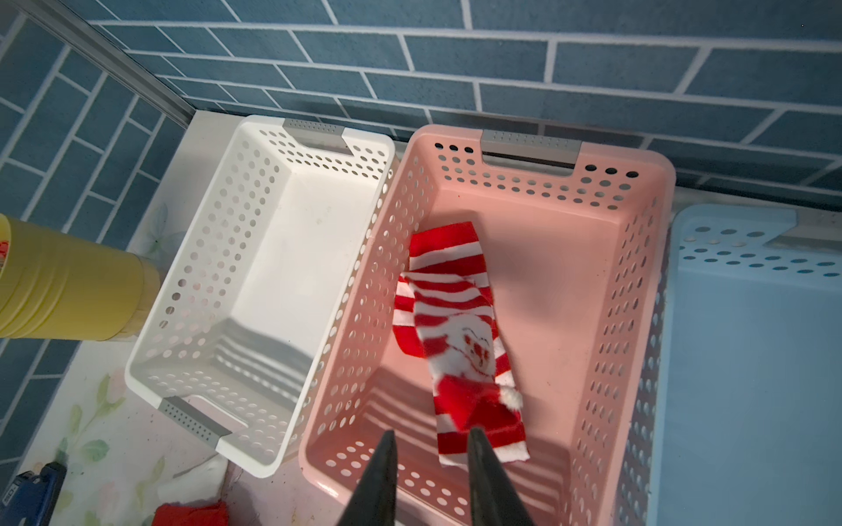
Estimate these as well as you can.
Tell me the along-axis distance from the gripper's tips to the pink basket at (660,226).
143 millimeters
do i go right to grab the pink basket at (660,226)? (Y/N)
Y
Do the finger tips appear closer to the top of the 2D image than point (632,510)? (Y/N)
Y
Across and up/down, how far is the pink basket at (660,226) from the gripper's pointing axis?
right: 168 millimeters, up: 20 millimeters
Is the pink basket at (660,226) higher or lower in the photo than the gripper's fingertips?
higher
